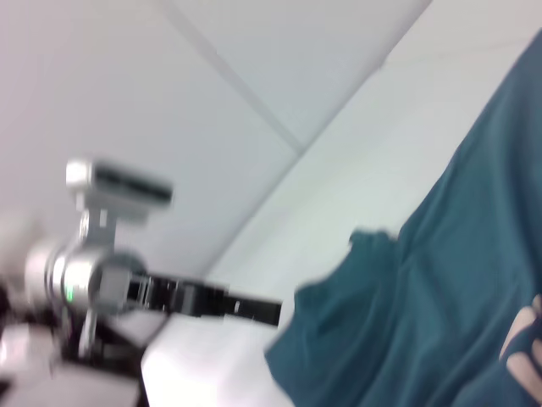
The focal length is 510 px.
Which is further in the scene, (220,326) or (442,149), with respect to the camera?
(220,326)

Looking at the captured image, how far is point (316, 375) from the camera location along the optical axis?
1.373 ft

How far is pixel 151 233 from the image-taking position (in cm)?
83.6

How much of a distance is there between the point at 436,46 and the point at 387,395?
0.538 meters

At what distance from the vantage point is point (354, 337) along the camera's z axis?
420 mm

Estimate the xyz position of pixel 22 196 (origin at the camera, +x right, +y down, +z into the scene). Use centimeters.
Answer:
(-37.6, -1.4, 76.9)

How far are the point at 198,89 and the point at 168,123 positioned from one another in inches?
2.81

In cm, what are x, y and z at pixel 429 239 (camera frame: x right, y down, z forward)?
(13.2, 2.9, 44.0)

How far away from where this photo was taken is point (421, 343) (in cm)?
37.2

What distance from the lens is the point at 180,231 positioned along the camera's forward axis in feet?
2.788

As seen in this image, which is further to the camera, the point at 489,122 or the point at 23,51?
the point at 23,51

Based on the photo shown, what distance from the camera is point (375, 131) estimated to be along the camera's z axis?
0.704 meters

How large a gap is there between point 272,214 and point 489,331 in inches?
19.41

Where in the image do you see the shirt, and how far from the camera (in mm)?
(440, 315), 378 mm

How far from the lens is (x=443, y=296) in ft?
1.270

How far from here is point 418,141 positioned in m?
0.594

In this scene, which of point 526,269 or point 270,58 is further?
point 270,58

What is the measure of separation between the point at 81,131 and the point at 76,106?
0.036 m
